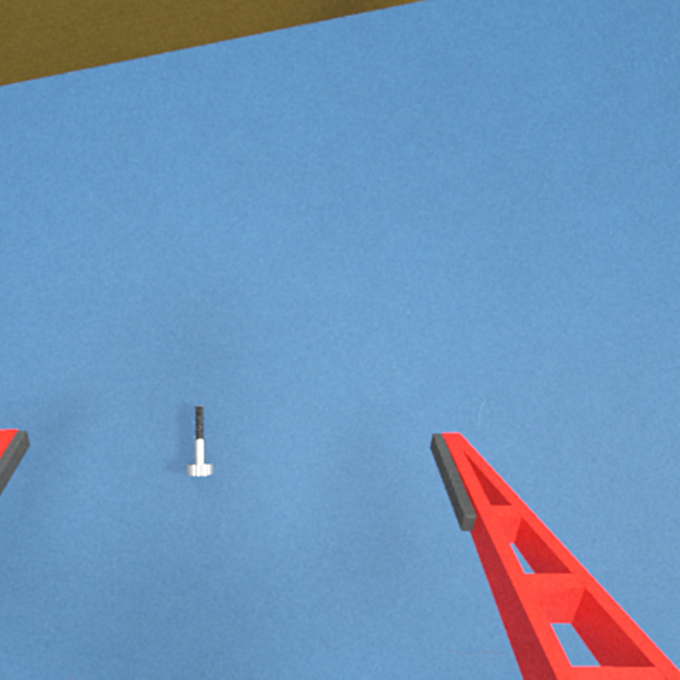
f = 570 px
Input: whats the distance to the bolt at x=199, y=448 from the gripper fingers
Output: That's about 72 mm.
Input: Project the fingertip-to-spot at x=327, y=114 vector onto the approach axis: how long is it?
Output: Roughly 151 mm.
Input: What is the depth gap between the gripper fingertips and the spot at x=390, y=417, along the approach direction only?
Output: The spot at x=390, y=417 is 76 mm ahead.
Input: Compute the x-y correction (gripper frame, no approach) needed to point the gripper at the spot at x=632, y=47.
Output: Correction is 185 mm to the right and 79 mm up.
Input: What is the depth gap between the gripper fingertips and the spot at x=632, y=47, along the approach direction only?
Output: Roughly 204 mm ahead of the tips.
Input: how much do i slide the jaws over and up or down so they're lined up on the spot at x=327, y=114
Output: Move the gripper 33 mm to the right and 55 mm up.
